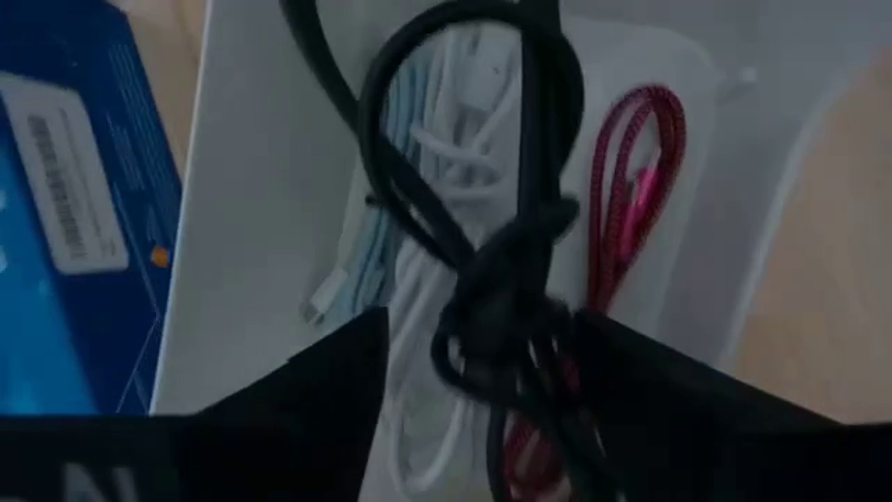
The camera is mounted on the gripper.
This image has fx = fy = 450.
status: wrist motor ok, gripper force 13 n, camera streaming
Q: How far in front of the tool tip does the white tray @ <266, 209> sit along the approach axis, ignoring sideways offset? [inches] Just the number.
A: 1.6
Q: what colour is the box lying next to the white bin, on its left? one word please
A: blue
Q: Do you need to move left to be aligned with the white tray @ <266, 209>?
A: yes
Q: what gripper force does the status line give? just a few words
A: 13 n
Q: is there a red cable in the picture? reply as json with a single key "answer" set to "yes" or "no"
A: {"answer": "yes"}
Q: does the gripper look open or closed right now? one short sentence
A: the gripper looks closed around a black cable.
